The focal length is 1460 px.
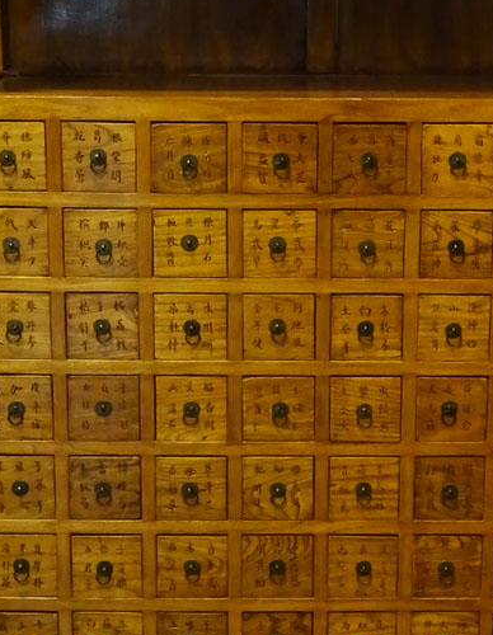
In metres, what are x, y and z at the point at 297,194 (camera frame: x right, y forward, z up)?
(0.09, 2.62, 0.22)

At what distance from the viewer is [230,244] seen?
2643mm

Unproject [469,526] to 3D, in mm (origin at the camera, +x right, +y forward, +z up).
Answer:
(422, 2744, -396)

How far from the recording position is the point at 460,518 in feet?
9.01

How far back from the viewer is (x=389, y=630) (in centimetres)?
280

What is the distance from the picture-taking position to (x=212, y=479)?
2.74 m

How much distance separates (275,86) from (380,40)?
371 millimetres

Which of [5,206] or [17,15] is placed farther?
[17,15]

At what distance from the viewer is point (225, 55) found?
3127 millimetres

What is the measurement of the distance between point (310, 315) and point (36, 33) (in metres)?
0.94

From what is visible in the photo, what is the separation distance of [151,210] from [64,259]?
184mm

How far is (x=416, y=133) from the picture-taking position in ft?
8.50

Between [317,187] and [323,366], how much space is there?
329 millimetres

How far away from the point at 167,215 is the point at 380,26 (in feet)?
2.52

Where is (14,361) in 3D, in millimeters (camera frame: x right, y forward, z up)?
(-424, 2703, -81)

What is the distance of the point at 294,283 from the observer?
2.65 metres

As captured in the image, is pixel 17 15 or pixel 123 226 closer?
pixel 123 226

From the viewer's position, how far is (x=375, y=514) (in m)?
2.75

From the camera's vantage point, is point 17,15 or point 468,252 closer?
point 468,252

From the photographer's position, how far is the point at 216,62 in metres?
3.13

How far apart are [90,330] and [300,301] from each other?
0.39 metres
